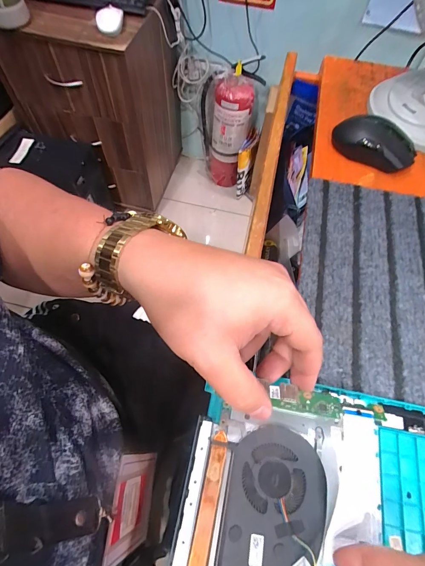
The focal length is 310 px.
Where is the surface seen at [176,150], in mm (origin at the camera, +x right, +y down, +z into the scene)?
(-170, -628, 1463)

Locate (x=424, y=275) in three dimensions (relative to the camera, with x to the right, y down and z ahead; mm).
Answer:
(216, -8, 316)

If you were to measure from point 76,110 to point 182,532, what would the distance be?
45.46 inches

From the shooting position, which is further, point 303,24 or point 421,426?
point 303,24

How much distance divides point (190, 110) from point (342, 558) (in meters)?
1.522

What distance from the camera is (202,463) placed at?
0.223 metres

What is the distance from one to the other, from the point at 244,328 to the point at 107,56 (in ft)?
3.224

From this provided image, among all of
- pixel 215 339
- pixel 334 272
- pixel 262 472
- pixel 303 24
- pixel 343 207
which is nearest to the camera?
pixel 215 339

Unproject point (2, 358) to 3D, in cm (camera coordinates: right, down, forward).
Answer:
(-14.3, 5.2, 21.1)

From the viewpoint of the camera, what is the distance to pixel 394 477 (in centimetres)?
23.0

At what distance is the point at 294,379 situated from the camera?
228 mm

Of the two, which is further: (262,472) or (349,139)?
(349,139)

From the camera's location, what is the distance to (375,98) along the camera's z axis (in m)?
0.457

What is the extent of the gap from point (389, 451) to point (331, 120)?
42.3 cm

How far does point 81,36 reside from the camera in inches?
34.69

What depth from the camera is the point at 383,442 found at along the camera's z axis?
9.43 inches

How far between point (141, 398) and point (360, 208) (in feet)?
1.196

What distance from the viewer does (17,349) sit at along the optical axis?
0.734 feet

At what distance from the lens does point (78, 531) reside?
0.786 feet

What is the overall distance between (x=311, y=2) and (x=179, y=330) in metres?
1.198

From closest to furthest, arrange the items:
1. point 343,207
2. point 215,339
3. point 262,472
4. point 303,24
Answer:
point 215,339, point 262,472, point 343,207, point 303,24

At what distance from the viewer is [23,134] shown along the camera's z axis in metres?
1.008

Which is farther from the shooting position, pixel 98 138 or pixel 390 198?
pixel 98 138
